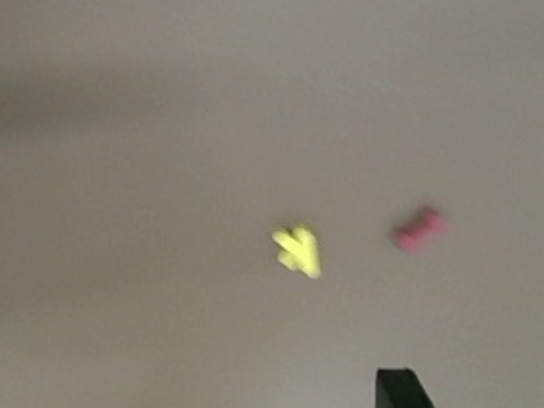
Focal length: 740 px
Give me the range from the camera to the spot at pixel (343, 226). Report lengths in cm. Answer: Depth: 49.0 cm.
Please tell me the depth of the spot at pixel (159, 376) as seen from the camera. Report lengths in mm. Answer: The camera is 522 mm from the spot at pixel (159, 376).
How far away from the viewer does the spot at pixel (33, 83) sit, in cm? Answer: Roughly 40.1 cm from the viewpoint.
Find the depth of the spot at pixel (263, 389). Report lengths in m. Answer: About 0.546 m from the camera.
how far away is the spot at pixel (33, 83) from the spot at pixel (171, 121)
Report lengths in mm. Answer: That's roughly 82 mm.
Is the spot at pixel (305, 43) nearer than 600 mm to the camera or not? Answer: yes
